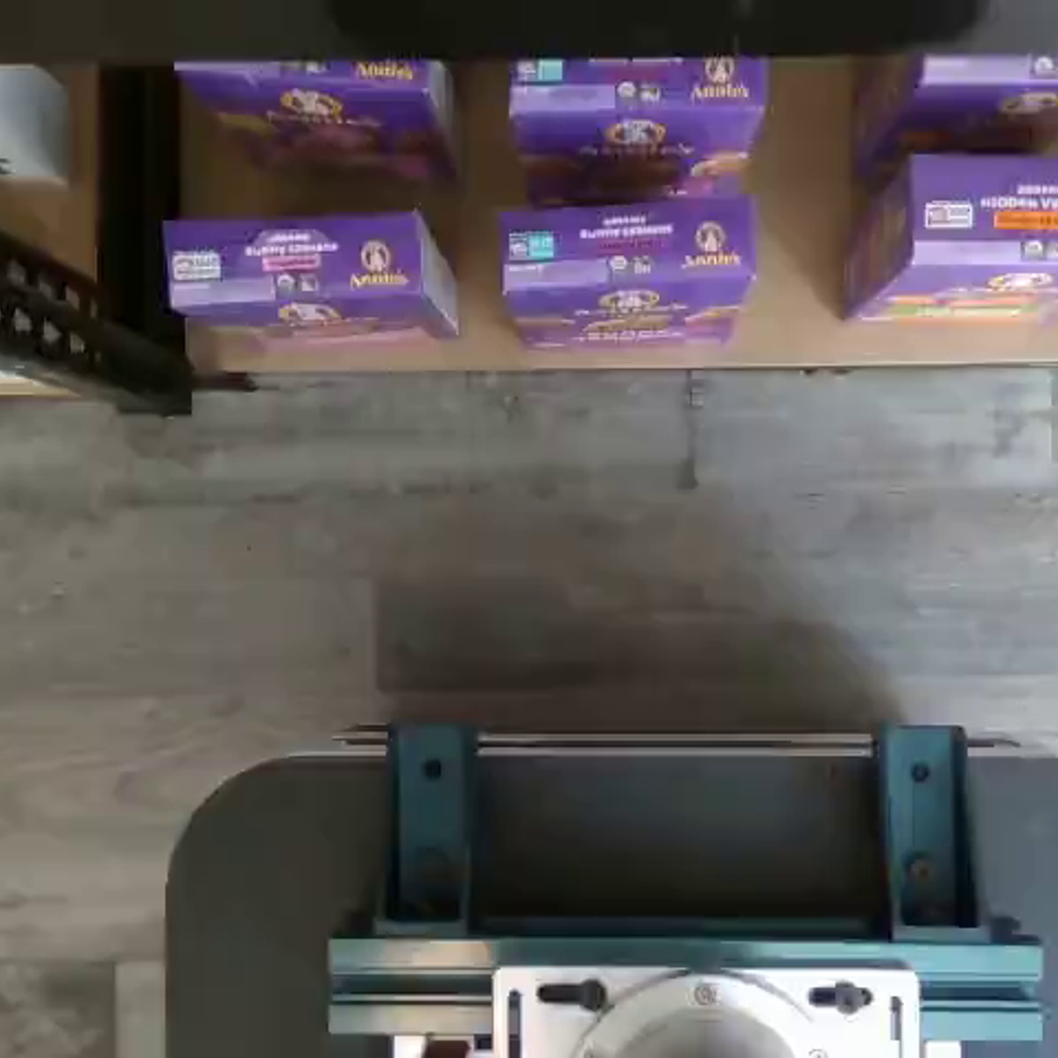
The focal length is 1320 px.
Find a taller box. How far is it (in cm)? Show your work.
Location: (609, 131)
Opposite edges: (514, 132), (757, 129)
Size in pixels = √((757 − 514)² + (132 − 129)²) = 243 px
Real size ≈ 13.7 cm
Distance = focal length × real size / size in pixels = 1320 × 13.7 / 243 = 74.4 cm
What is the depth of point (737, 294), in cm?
76.2
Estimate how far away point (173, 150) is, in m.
0.920
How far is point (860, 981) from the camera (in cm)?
59.4
